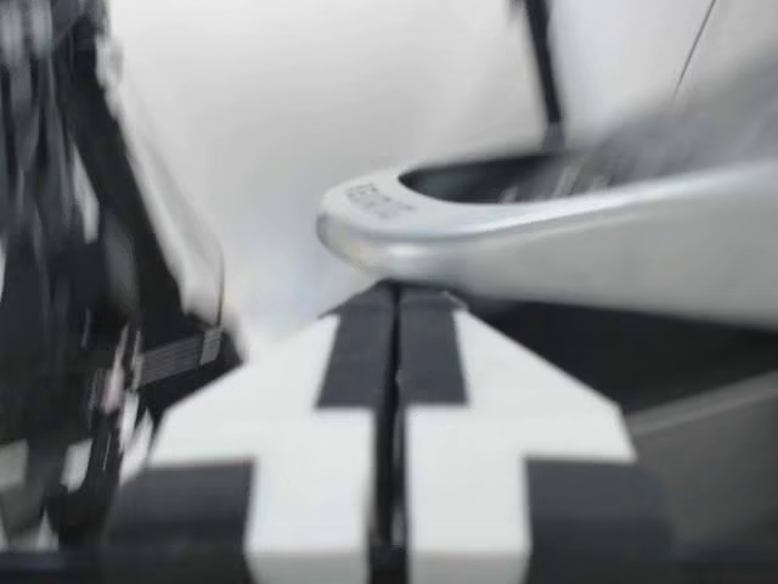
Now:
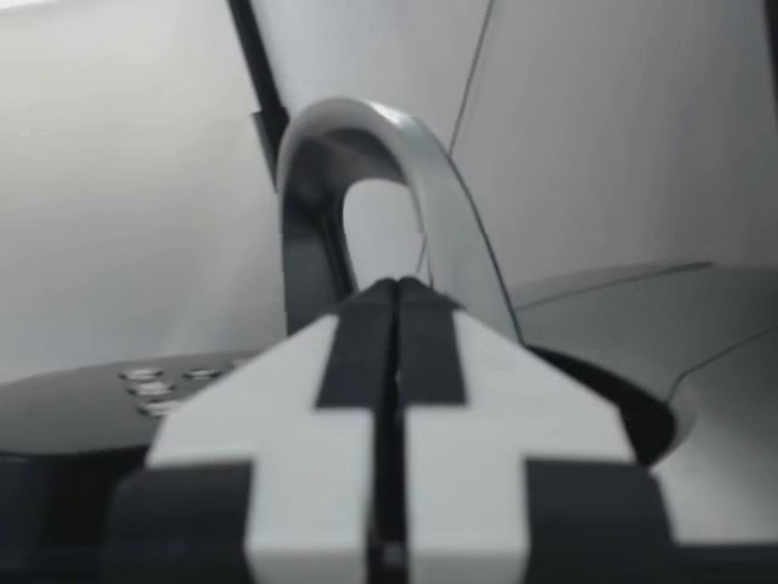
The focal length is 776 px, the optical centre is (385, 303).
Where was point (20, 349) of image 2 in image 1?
[254, 198]
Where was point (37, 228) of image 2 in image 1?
[271, 81]
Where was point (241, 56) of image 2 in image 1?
out of view
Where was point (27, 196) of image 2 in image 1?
[262, 50]
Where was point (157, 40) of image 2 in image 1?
out of view
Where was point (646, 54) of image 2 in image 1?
out of view
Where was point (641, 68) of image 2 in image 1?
out of view
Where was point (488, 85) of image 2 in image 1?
out of view
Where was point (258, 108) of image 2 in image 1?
out of view
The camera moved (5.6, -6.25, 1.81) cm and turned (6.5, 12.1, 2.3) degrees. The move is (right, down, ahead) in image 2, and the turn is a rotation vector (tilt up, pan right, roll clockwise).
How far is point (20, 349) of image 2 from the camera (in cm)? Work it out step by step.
Match in image 1: (254, 198)
Lens distortion: small
Corrected for the turn = (254, 198) rotated by (-6.5, -12.1, -2.3) degrees = (76, 292)
Parallax in y = 292 - 349 = -57 px
Pixels from centre = 292 - 303 = -11 px
Depth = (focal length · move down - pixels from centre · move ahead) / parallax = (776 · (-6.25) - (-11) · 1.81) / (-57) = (-4850 - (-19.91)) / (-57) = -4830.09 / (-57) = 84.7 cm
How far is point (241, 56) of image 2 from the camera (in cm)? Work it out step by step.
Match in image 1: out of view, so can't triangulate
Depth by eye ≈ 85.2 cm
